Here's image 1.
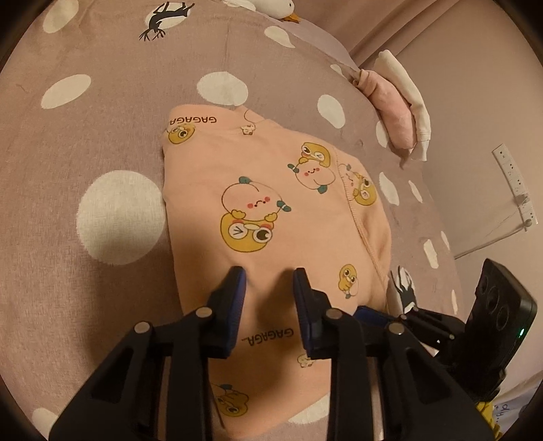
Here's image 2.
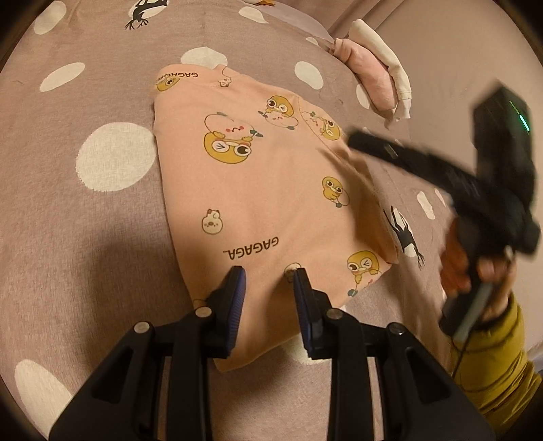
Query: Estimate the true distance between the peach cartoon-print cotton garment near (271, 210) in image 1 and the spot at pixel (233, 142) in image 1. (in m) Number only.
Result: 0.055
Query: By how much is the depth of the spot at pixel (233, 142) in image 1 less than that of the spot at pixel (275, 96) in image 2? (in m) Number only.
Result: 0.054
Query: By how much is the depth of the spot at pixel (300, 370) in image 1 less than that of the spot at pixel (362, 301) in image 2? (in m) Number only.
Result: 0.047
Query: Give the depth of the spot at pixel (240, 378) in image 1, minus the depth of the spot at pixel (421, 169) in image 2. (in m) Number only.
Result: -0.027
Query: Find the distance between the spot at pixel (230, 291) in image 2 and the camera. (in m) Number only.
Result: 0.088
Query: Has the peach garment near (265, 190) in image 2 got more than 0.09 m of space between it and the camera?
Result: yep
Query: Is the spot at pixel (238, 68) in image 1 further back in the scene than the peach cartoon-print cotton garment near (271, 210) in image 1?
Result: yep
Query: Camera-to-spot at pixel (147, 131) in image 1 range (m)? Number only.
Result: 0.135
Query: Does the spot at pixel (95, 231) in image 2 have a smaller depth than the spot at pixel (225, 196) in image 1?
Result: yep
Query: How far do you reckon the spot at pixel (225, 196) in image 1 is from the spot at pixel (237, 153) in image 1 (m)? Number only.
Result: 0.035
